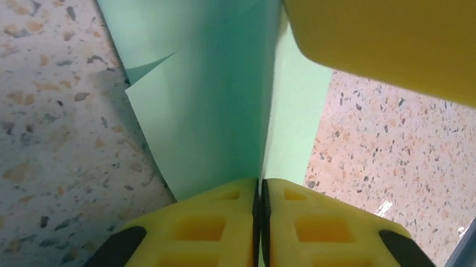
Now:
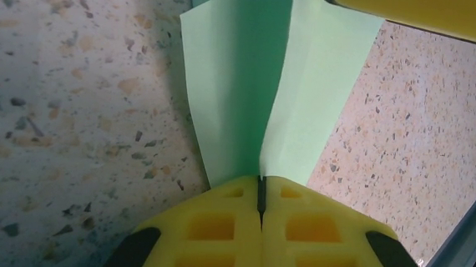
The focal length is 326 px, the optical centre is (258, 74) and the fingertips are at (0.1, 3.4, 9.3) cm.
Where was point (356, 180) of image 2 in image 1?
[344, 189]
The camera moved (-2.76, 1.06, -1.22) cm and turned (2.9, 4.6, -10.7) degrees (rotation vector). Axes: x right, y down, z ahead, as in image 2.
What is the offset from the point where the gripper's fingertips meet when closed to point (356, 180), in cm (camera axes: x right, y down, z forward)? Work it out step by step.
Same point in image 1: (344, 189)
Lens distortion: small
With the camera's turn undone = (344, 189) rotated by (-2.9, -4.6, 10.7) degrees = (294, 218)
Shift in x = 294 - 356 = -62 px
Pixels from centre = 294 - 258 = 36 px
Depth = (focal length * move right - pixels from centre * move ahead) / shift = (326 * (-2.76) - 36 * (-1.22)) / (-62) = (-899.76 - (-43.92)) / (-62) = -855.84 / (-62) = 13.8 cm
Right of the camera = (x - centre x) * depth / focal length = (356 - 258) * 13.8 / 326 = 4.1 cm
Down from the camera = (y - centre y) * depth / focal length = (180 - 74) * 13.8 / 326 = 4.5 cm
Offset = (right, down, depth) - fingertips = (4.1, 4.5, 13.8) - (0.1, 3.4, 9.3) = (4.0, 1.1, 4.5) cm
Would closing now pinch that exact spot? no
